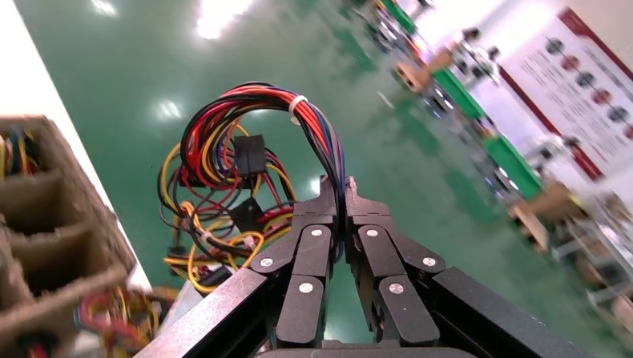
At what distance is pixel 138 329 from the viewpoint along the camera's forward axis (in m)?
0.38

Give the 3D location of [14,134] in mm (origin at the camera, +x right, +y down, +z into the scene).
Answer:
(-385, -56, 439)

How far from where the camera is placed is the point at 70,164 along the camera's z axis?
0.47m

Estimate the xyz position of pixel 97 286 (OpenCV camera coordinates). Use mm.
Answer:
(-252, 123, 395)

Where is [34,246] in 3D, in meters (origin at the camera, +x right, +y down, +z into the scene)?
(-0.328, 0.078, 0.398)

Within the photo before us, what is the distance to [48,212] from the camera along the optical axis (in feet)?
1.61

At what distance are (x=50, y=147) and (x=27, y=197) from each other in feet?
0.24

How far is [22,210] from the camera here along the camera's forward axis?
46.0 cm

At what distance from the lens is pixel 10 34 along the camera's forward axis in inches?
33.01

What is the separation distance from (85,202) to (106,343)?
19.3cm

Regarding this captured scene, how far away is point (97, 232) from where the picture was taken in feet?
1.47

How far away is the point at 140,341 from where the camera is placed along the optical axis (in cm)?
36.5

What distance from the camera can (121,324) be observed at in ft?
1.21

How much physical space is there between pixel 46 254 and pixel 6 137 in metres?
0.16

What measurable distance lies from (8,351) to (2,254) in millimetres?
101

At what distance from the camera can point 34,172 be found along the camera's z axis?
0.46m
